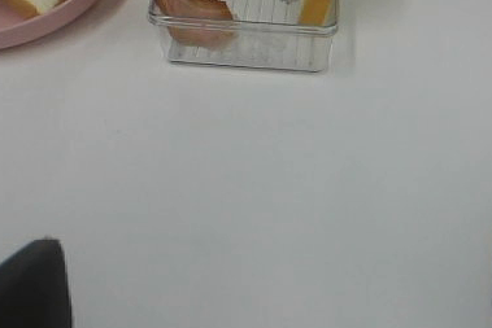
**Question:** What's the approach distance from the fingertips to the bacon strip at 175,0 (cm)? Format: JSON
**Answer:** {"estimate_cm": 35.5}

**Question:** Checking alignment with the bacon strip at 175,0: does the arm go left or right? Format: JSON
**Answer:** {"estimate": "left"}

